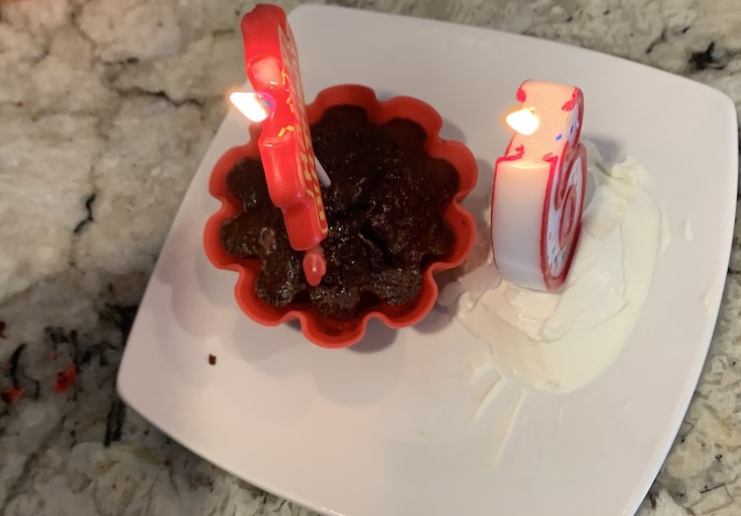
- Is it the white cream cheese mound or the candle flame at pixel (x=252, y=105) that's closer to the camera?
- the candle flame
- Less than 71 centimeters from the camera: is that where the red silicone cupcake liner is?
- yes
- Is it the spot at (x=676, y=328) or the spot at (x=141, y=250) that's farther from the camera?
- the spot at (x=141, y=250)
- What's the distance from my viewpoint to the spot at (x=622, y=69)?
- approximately 35.3 centimeters
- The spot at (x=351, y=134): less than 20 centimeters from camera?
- no
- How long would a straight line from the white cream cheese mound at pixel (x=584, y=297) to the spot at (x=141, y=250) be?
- approximately 14.0 centimeters
